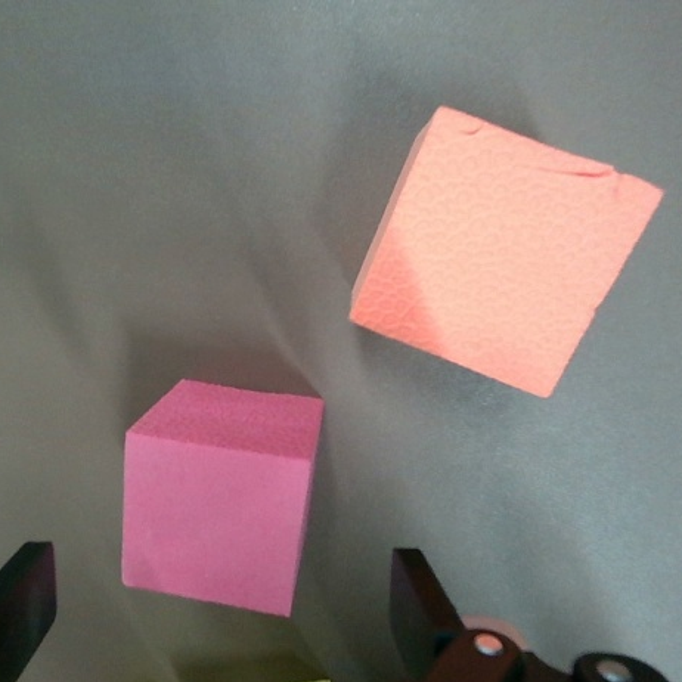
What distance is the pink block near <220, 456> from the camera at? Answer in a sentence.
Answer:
The camera is separated from the pink block near <220, 456> by 18.1 centimeters.
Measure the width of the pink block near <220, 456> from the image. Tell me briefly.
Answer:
The pink block near <220, 456> has a width of 6.1 centimeters.
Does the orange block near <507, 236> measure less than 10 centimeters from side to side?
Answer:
yes
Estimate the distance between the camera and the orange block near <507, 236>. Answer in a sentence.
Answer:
The camera is separated from the orange block near <507, 236> by 14.6 centimeters.
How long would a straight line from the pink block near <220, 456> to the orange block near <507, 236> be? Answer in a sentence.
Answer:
The pink block near <220, 456> and the orange block near <507, 236> sit about 10.4 centimeters from each other.
